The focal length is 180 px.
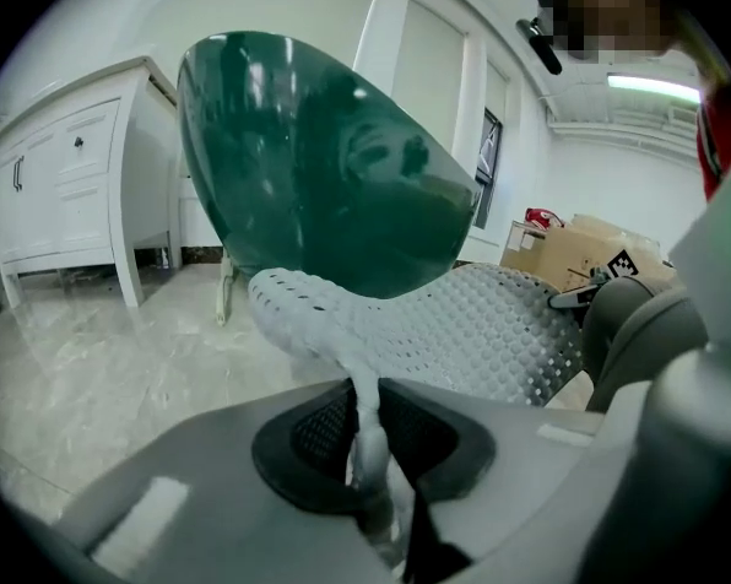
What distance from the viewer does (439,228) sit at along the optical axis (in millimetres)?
567

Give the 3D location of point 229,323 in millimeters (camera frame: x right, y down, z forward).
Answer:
(-365, 85, 434)

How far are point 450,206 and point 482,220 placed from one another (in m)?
1.91

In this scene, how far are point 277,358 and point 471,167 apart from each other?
1.84 m

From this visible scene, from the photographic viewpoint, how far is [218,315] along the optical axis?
413 mm

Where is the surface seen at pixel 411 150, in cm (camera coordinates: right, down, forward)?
(10.6, -33.1, 36.1)

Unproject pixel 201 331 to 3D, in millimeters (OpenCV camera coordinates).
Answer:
(-415, 102, 377)

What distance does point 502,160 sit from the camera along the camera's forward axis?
160.0cm

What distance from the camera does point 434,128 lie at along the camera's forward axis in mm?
1174

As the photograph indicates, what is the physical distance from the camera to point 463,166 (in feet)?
4.23

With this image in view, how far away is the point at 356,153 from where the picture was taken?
12.30 inches

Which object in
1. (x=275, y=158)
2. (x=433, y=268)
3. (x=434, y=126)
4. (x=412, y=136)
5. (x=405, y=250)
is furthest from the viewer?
(x=434, y=126)

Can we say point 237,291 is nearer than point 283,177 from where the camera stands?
No

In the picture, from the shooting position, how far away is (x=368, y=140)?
1.004ft

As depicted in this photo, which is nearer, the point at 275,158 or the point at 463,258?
the point at 275,158

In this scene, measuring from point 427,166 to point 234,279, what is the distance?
80.3cm

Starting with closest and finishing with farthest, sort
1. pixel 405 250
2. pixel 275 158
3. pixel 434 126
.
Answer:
pixel 275 158
pixel 405 250
pixel 434 126

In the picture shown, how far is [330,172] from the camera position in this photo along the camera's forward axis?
1.030 feet

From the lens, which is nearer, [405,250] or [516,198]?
[405,250]

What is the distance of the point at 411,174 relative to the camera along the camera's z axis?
399mm

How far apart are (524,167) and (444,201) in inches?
91.77

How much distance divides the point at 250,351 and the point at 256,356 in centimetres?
2.2

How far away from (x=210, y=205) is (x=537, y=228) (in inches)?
71.23
